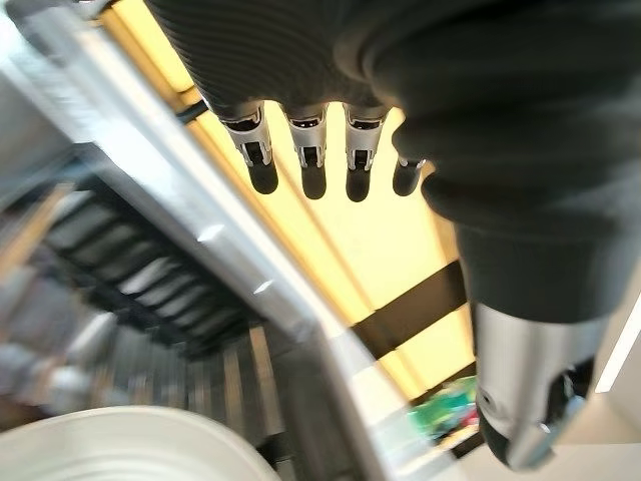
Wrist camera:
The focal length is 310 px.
Prompt: In the actual world, the spot at (x=527, y=297) is how far from the spot at (x=265, y=65)?
Response: 8.2 cm

Prompt: The spot at (x=229, y=100) vs the spot at (x=503, y=193), which is nearer the lens?
Response: the spot at (x=503, y=193)

Prompt: quick q: the spot at (x=479, y=310) under 3.6 cm from the cam?
Response: no

Prompt: How far away does the spot at (x=508, y=341) sit from the point where this was shot?
Response: 8.3 cm

